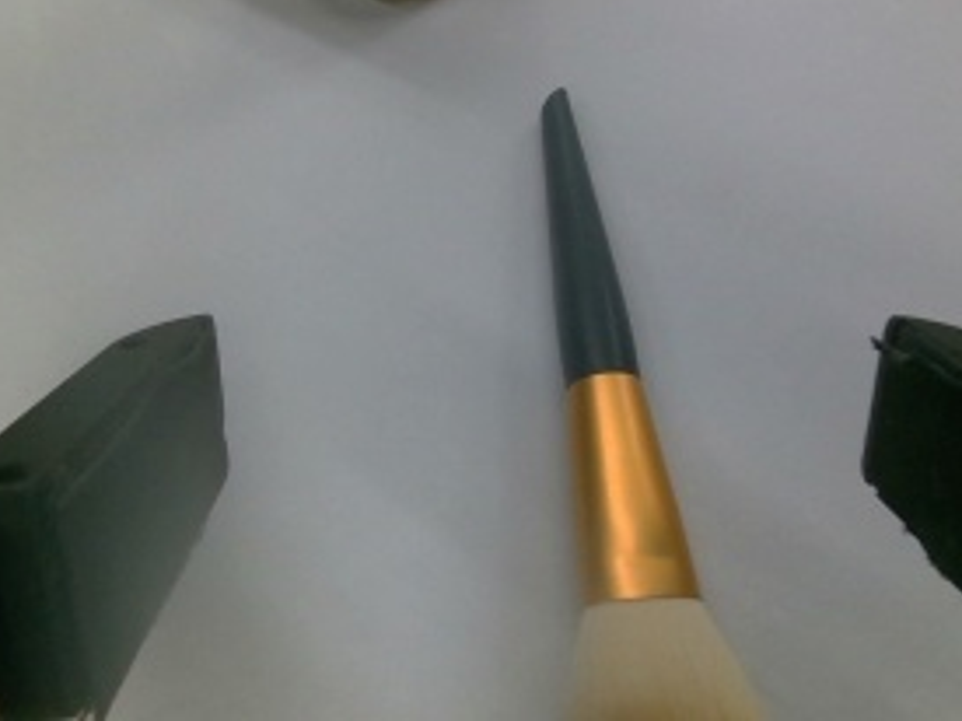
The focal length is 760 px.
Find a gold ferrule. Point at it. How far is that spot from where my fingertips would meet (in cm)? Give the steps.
Where the fingertips would meet: at (538, 344), depth ~ 11.2 cm
Gold ferrule: at (634, 551), depth ~ 14.2 cm
Ahead = object depth - fingertip depth = 14.2 - 11.2 = 3.0 cm
Right of the fingertips ~ 2.0 cm
Down from the fingertips ~ 4.0 cm
Distance = sqrt(ahead**2 + right**2 + down**2) = sqrt(3.0**2 + 2.0**2 + 4.0**2) = 5.4 cm
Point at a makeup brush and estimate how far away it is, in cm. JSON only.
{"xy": [655, 659], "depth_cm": 12.5}
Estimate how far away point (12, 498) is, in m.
0.060
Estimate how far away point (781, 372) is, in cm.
17.6
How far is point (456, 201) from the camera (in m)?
0.211
